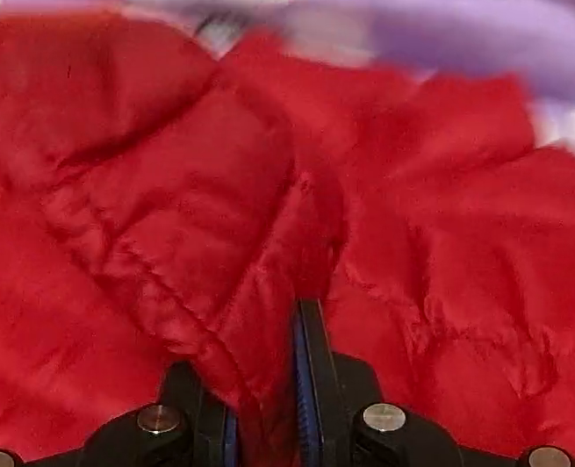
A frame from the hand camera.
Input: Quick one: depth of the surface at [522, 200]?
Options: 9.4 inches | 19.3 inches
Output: 9.4 inches
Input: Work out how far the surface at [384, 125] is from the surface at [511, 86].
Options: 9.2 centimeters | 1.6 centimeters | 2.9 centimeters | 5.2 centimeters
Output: 9.2 centimeters
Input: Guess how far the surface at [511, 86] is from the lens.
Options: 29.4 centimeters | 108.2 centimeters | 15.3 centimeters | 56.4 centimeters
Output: 29.4 centimeters
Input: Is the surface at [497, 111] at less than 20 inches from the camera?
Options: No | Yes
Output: Yes
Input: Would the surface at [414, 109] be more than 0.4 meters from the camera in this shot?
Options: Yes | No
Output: No
